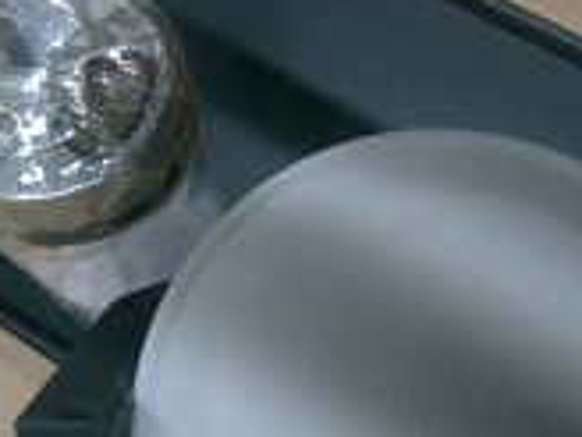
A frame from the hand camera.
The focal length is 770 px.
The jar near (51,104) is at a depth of 18.4 centimeters.
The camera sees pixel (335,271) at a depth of 8.0 centimeters.
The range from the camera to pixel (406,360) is 7.5 centimeters.
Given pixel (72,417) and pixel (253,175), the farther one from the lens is pixel (253,175).
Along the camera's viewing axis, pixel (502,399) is 7.3 centimeters out.
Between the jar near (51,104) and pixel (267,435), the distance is 13.1 centimeters.
